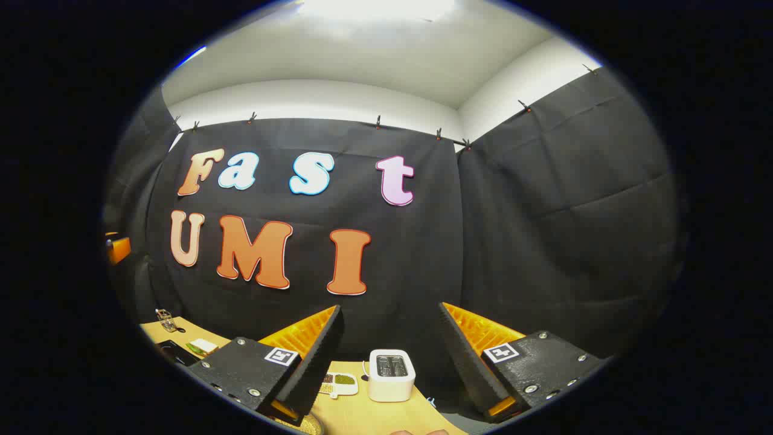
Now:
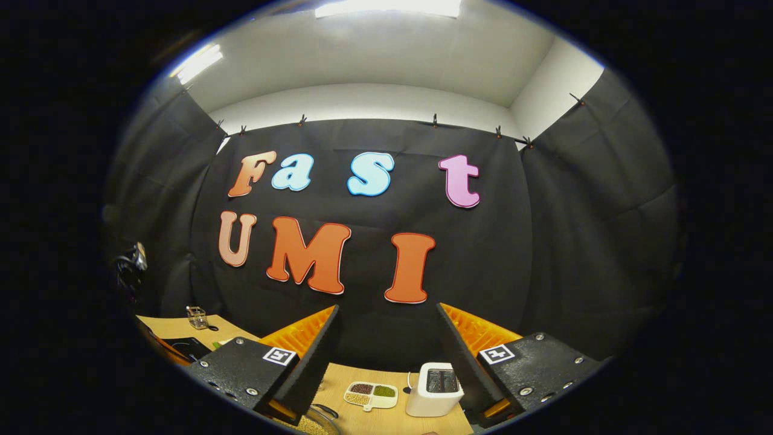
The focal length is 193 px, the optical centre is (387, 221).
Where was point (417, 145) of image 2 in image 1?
[358, 146]
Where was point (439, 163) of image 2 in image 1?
[377, 164]
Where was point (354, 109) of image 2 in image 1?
[303, 106]
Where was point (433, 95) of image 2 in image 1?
[383, 95]
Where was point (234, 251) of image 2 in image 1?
[185, 251]
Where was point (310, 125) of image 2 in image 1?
[258, 123]
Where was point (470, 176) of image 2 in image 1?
[405, 176]
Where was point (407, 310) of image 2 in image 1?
[349, 301]
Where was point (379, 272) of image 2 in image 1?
[320, 266]
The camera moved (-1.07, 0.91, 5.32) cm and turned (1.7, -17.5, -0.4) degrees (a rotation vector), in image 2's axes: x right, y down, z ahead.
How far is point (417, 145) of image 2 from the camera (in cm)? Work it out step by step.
Same point in image 1: (358, 146)
Lens distortion: too large to triangulate
Estimated depth ≈ 71.6 cm
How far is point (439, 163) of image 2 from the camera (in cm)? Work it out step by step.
Same point in image 1: (377, 164)
Lens distortion: too large to triangulate
Estimated depth ≈ 69.0 cm
